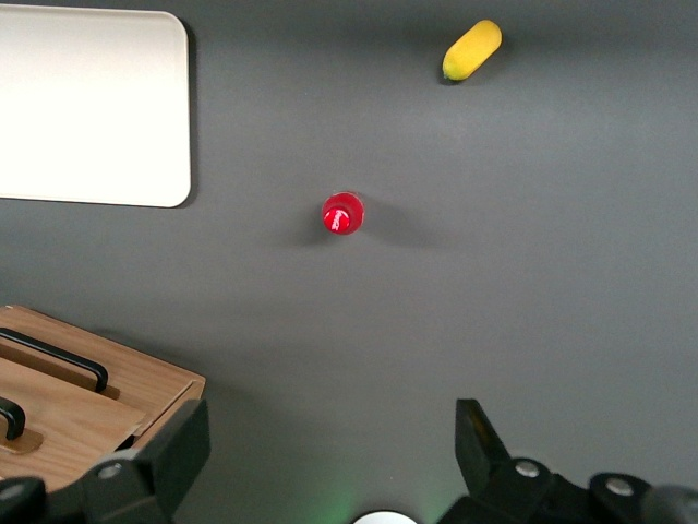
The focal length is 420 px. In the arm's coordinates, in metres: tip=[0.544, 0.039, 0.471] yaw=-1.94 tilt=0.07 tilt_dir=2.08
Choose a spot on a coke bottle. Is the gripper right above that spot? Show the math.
Coke bottle: at (343, 213)
Spot straight below the gripper: (362, 240)
Error right in the picture: about -0.015 m
Error up in the picture: about 0.052 m
Picture right, in the arm's axes = (cos(yaw), sin(yaw)) = (cos(-1.94), sin(-1.94)) = (-0.361, -0.933)
Picture up, in the arm's axes = (-sin(yaw), cos(yaw)) = (0.933, -0.361)
Move = error right * picture right + error up * picture up = -0.015 * (-0.361, -0.933) + 0.052 * (0.933, -0.361) = (0.054, -0.005) m
Target = tip + move = (0.544, 0.039) + (0.054, -0.005) = (0.598, 0.034) m
Length of the move = sqrt(0.054^2 + (-0.005)^2) = 0.054 m
Lined up (within 0.02 m)? 0.054 >= 0.02, so no
